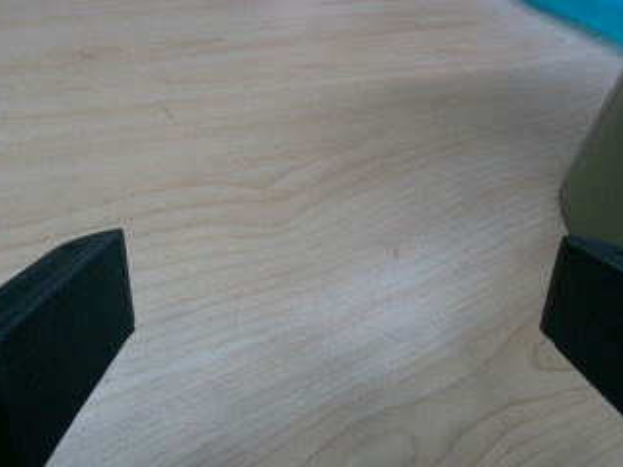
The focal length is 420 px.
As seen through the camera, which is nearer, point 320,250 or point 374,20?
point 320,250

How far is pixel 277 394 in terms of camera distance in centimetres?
12.7

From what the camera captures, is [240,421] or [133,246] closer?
[240,421]

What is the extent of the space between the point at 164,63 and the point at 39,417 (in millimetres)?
250

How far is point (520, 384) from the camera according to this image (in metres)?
0.139

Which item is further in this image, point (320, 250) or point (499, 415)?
point (320, 250)

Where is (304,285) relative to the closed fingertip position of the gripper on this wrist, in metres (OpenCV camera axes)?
(-0.009, 0.013, 0.044)

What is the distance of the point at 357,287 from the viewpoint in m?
0.159

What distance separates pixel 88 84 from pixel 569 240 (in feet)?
0.819

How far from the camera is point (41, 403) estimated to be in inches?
2.37

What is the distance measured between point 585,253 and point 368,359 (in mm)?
76

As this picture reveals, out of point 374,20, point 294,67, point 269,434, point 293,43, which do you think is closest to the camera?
point 269,434

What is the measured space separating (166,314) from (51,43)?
229 millimetres

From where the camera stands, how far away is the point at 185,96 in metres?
0.239

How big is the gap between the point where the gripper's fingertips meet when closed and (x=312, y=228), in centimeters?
6.5

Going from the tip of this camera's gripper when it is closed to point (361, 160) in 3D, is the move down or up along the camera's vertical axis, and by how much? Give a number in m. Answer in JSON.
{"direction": "up", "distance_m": 0.043}

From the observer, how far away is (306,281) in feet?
0.519

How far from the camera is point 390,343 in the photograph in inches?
5.68

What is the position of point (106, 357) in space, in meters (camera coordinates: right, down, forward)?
(-0.040, 0.024, 0.079)

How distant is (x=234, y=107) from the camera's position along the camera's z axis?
236 mm

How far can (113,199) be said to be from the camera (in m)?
0.176

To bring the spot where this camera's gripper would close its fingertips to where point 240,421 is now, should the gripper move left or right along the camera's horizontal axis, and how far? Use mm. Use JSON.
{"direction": "left", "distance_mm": 27}

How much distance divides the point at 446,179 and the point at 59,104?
0.679 ft

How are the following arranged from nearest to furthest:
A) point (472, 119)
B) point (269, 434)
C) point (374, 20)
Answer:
point (269, 434)
point (472, 119)
point (374, 20)

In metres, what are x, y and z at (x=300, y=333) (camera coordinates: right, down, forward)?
(-0.004, 0.034, 0.143)

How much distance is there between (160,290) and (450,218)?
127 mm

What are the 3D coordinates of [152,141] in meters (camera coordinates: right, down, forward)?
(-0.079, -0.046, 0.206)
